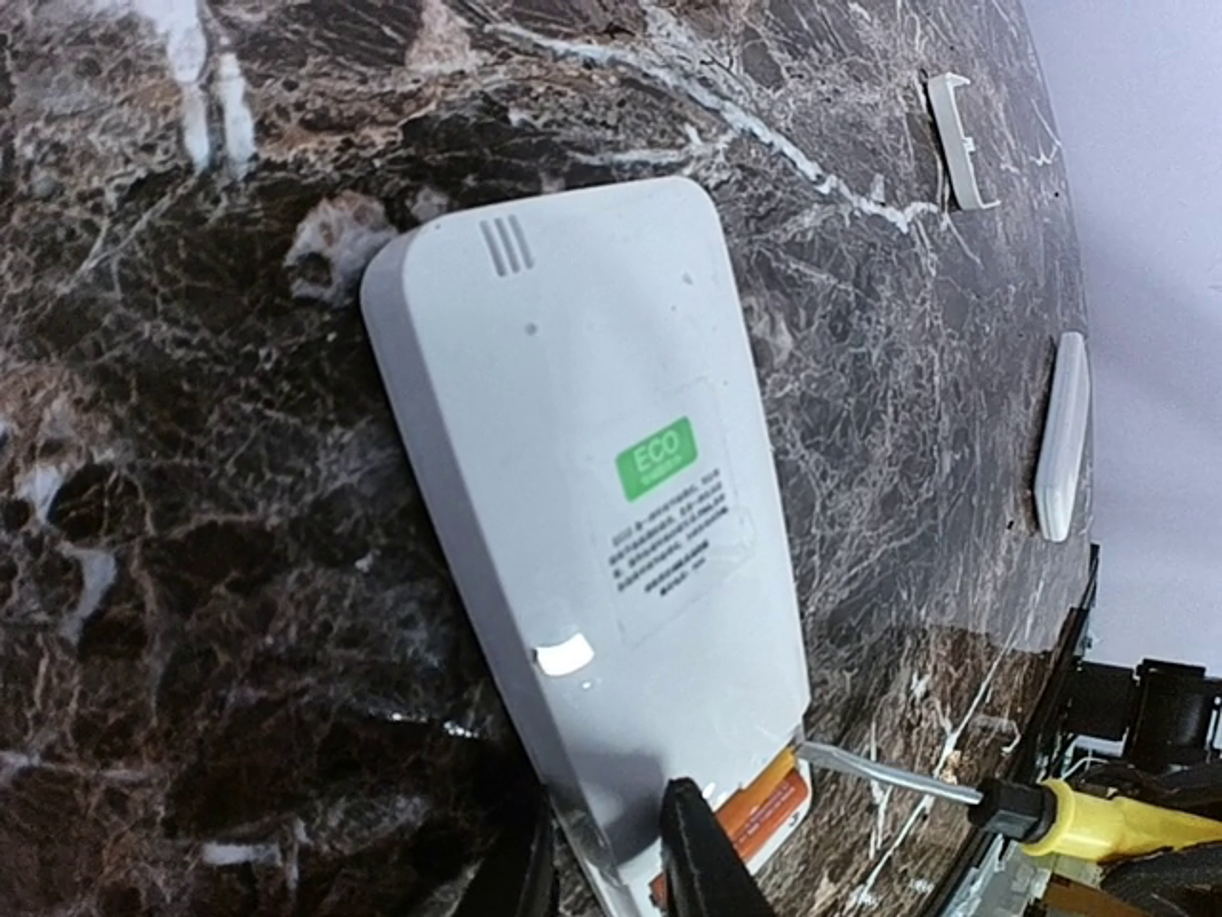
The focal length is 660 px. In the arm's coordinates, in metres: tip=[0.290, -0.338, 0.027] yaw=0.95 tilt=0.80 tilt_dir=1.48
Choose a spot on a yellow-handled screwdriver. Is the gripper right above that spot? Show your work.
Yellow-handled screwdriver: pixel (1051, 816)
Where the gripper would land: (559, 778)
Offset right in the image ≈ 0.083 m
Offset up in the image ≈ -0.028 m
Image right, in the arm's axes = (cos(yaw), sin(yaw)) = (cos(0.95), sin(0.95)) = (0.582, 0.813)
Image up, in the arm's axes = (-sin(yaw), cos(yaw)) = (-0.813, 0.582)
Move = offset right × image right + offset up × image up = 0.083 × (0.582, 0.813) + (-0.028) × (-0.813, 0.582) = (0.071, 0.051) m
New position = tip + move = (0.290, -0.338) + (0.071, 0.051) = (0.361, -0.287) m
Length of the move = √(0.071² + 0.051²) = 0.087 m
Lined up (within 0.02 m)? 0.087 ≥ 0.02, so no
